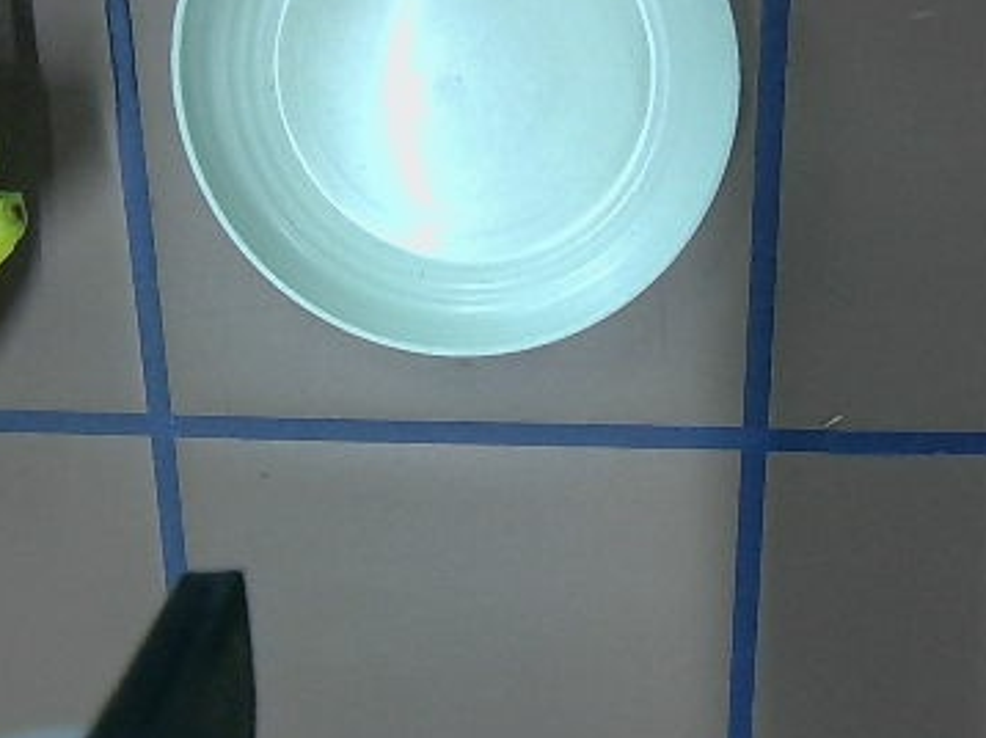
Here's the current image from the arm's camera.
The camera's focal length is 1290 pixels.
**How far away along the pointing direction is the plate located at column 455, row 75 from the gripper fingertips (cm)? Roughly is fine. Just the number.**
32

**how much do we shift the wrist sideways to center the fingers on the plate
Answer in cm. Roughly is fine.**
5 to the left

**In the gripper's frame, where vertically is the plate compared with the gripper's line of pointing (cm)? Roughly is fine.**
5 up

